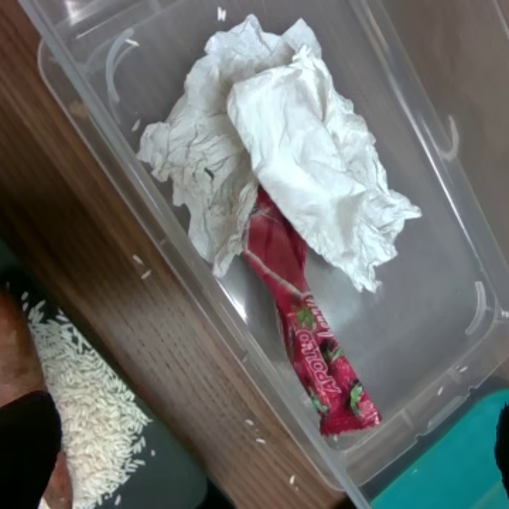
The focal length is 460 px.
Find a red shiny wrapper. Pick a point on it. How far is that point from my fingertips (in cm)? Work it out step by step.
Where the fingertips would meet: pixel (278, 418), depth ≈ 9.5 cm
Red shiny wrapper: pixel (276, 246), depth ≈ 24.4 cm
Forward = object depth - fingertip depth = 24.4 - 9.5 = 14.9 cm
Right of the fingertips ≈ -0.3 cm
Down from the fingertips ≈ -3.9 cm
Straight-line distance = √(forward² + right² + down²) = √(14.9² + (-0.3)² + (-3.9)²) = 15.4 cm
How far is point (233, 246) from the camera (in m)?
0.24
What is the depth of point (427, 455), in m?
0.33
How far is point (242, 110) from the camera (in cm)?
21.5
